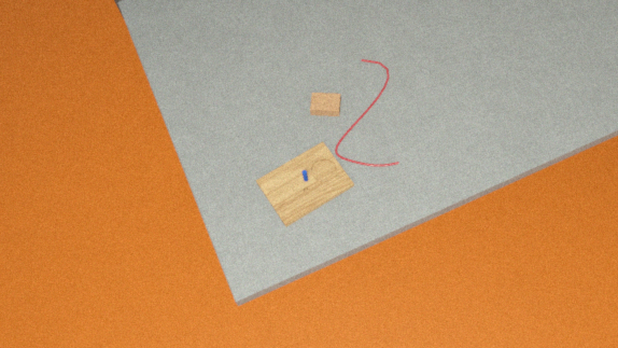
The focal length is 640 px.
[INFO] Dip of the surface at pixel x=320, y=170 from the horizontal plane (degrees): 0
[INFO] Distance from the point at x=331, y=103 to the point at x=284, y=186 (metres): 0.187
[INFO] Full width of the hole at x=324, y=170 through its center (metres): 0.047
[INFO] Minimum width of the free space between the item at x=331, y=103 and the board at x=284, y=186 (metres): 0.061
